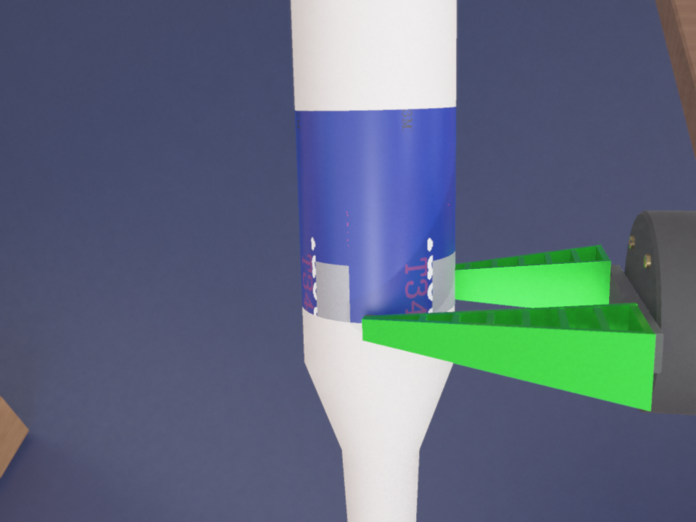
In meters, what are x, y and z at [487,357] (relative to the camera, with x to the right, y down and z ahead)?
(0.045, 0.031, 0.247)

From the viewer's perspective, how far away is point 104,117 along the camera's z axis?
1.485 metres

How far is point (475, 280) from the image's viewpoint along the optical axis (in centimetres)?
32.6

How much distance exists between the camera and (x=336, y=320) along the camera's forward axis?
0.278 meters

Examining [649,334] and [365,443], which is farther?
[365,443]

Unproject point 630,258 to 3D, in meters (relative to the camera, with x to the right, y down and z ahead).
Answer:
(0.111, -0.001, 0.302)

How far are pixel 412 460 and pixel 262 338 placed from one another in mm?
867

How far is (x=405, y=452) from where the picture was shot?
30.1 cm

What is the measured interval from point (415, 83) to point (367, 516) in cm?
17.1

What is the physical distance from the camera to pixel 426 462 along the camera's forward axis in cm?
102.8

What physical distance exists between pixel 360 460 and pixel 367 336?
0.063m

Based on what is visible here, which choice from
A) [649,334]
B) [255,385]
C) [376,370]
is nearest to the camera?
[649,334]

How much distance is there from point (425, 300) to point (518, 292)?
0.210 ft

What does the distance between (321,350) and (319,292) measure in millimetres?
22

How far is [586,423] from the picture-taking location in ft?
3.459

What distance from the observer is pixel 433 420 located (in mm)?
1065

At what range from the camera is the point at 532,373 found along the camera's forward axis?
240 mm

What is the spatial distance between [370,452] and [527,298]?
0.093 meters

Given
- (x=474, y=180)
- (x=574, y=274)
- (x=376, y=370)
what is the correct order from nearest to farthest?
(x=376, y=370) → (x=574, y=274) → (x=474, y=180)

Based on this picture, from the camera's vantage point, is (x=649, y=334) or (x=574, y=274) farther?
(x=574, y=274)

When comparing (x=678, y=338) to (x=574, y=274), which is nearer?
(x=678, y=338)

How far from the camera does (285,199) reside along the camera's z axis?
4.375ft

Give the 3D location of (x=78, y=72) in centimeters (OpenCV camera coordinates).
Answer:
(-55.3, -38.7, 157.4)
